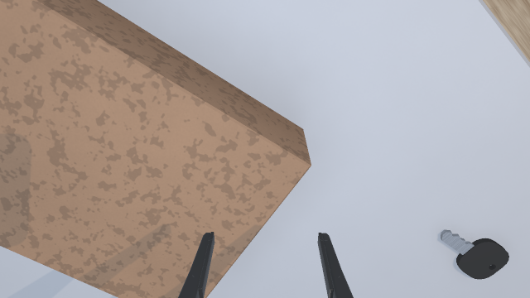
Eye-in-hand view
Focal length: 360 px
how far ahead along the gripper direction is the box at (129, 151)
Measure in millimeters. I'd say 31mm.
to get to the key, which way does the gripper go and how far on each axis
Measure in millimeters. Roughly 120mm right, 67mm down and 66mm forward.
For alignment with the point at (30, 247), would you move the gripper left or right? Hmm, left.
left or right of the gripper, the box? Going by the photo, left.
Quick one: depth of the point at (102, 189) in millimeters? 144mm from the camera.
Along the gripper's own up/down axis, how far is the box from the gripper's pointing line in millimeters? Nudge it 15mm up.
